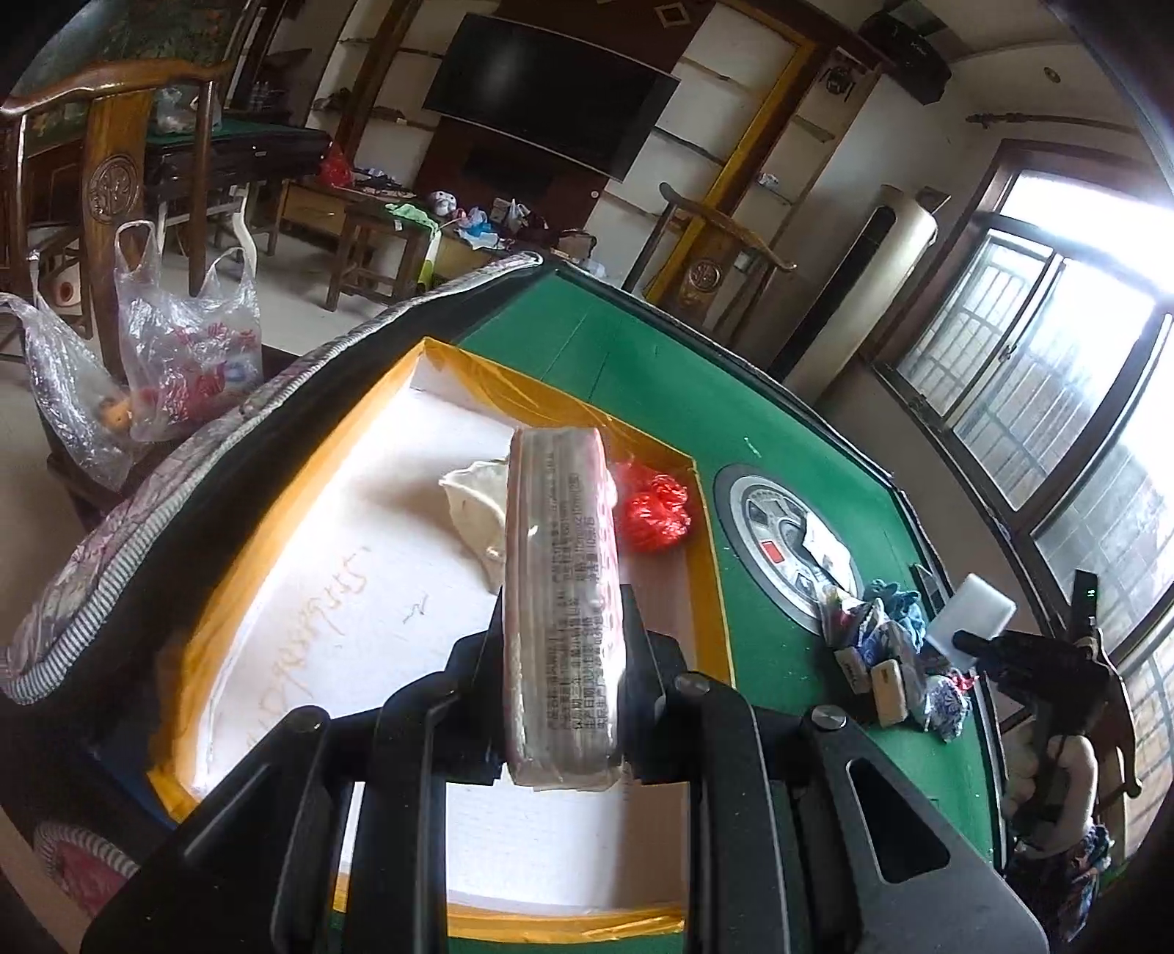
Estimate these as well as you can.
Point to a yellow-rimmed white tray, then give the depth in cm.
(309, 588), 18 centimeters
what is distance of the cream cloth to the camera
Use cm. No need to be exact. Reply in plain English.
The cream cloth has a depth from the camera of 24 centimeters.
